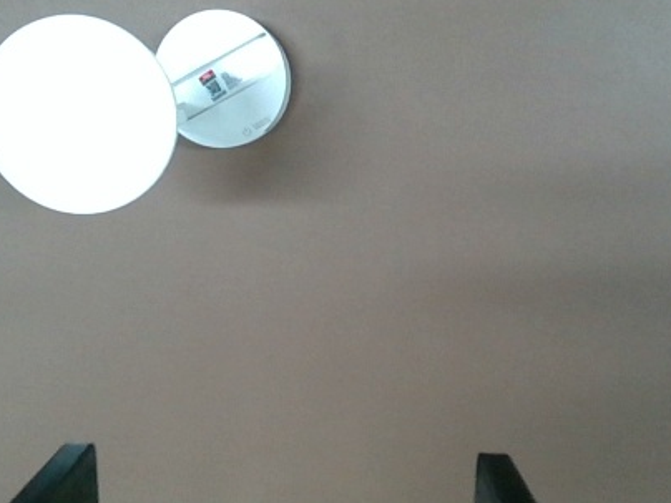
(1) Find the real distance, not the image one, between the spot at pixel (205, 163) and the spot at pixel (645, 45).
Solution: Around 411 millimeters.
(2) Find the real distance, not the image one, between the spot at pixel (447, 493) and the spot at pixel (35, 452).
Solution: Around 441 millimeters.
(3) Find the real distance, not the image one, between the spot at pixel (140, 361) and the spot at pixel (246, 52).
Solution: Around 326 millimeters.
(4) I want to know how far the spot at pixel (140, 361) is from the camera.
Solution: The camera is 656 millimeters from the spot at pixel (140, 361).
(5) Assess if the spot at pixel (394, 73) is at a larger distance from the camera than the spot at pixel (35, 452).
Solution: Nope
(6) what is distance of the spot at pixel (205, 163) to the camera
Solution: 607 millimeters from the camera.
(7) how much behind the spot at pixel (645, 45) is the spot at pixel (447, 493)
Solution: The spot at pixel (447, 493) is farther by 107 millimeters.
